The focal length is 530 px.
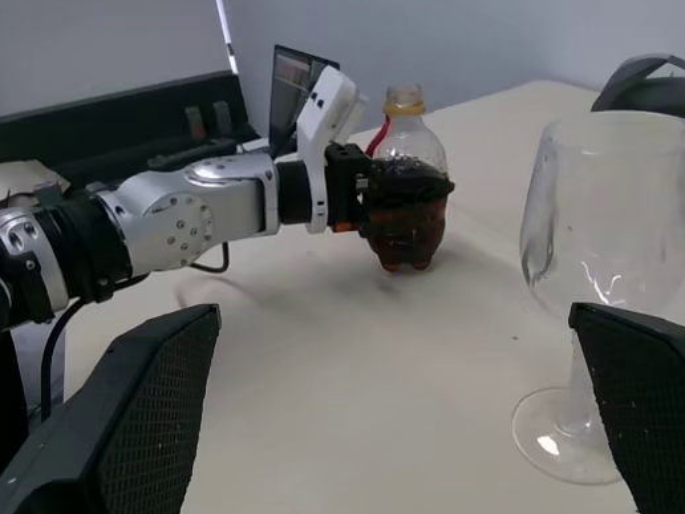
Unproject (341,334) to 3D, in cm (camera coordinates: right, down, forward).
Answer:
(-0.1, 5.7, 39.7)

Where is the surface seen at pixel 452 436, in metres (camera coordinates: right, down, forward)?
(0.062, 0.102, 0.303)

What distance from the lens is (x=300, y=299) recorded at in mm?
442

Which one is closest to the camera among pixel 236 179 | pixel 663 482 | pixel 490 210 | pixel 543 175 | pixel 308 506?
pixel 663 482

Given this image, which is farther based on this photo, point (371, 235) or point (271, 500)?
point (371, 235)

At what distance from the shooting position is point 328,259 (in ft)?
1.60

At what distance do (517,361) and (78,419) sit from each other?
1.052 ft

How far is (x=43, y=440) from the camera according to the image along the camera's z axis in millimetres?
60

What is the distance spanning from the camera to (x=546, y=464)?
10.98 inches

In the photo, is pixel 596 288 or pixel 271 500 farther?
pixel 271 500

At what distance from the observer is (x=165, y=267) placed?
0.36 meters

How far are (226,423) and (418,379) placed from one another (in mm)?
125

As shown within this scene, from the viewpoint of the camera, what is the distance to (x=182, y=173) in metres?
0.37

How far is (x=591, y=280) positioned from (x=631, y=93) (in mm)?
540

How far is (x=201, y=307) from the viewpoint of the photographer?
98 millimetres

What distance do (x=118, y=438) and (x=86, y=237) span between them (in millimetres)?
294

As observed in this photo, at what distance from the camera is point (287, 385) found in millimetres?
358

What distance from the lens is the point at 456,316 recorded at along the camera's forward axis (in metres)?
0.40

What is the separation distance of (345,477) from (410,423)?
0.169ft

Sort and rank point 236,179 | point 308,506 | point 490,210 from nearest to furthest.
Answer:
point 308,506, point 236,179, point 490,210

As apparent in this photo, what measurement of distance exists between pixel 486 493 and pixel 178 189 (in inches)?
10.06

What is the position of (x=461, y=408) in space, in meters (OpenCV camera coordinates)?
(0.071, 0.091, 0.319)

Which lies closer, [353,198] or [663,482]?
[663,482]
